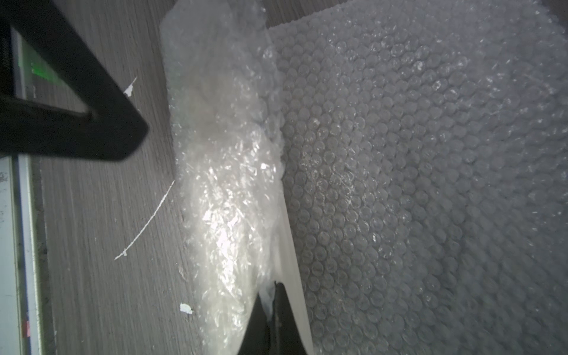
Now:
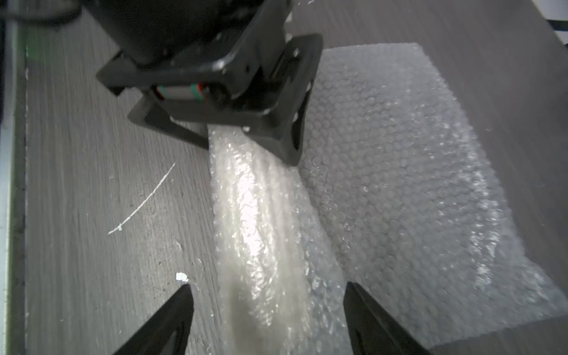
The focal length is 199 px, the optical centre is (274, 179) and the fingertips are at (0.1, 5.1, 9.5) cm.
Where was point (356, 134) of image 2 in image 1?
[395, 120]
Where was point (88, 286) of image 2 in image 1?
[101, 310]
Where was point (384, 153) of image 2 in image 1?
[439, 145]
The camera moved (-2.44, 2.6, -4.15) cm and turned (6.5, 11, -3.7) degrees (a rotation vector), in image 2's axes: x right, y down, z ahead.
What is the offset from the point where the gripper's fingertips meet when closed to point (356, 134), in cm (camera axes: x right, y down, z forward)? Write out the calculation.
In image 1: (395, 120)
Lens distortion: small
Without the rotation = (395, 120) rotated by (-6.5, -11, 3.7) degrees = (348, 154)
Disparity in y = 154 - 134 = 20 px
Pixels from centre = 154 - 179 = -25 px
Depth = (focal length × move down - pixels from centre × move ahead) / disparity = (199 × 2.6 - (-25) × (-4.15)) / 20 = (517.4 - 103.75) / 20 = 413.65 / 20 = 20.7 cm
Right of the camera ≈ 8.5 cm
Down from the camera ≈ -4.3 cm
Offset = (right, down, depth) - fingertips = (8.5, -4.3, 20.7) - (0.1, 5.1, 9.5) = (8.4, -9.4, 11.2) cm
Between the fingers? no
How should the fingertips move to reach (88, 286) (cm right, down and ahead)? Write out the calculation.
In image 1: (101, 310)
Lens distortion: small
Without the rotation = (101, 310) rotated by (-6.5, -11, 3.7) degrees = (-19, 367)
Disparity in x = -19 - 88 = -107 px
Pixels from centre = -19 - 274 = -293 px
Depth = (focal length × move right - pixels from centre × move ahead) / disparity = (199 × (-2.44) - (-293) × (-4.15)) / (-107) = (-485.56 - 1215.95) / (-107) = -1701.51 / (-107) = 15.9 cm
Right of the camera ≈ -14.9 cm
Down from the camera ≈ 8.0 cm
Offset = (right, down, depth) - fingertips = (-14.9, 8.0, 15.9) - (0.1, 5.1, 9.5) = (-15.0, 2.9, 6.4) cm
Between the fingers? no
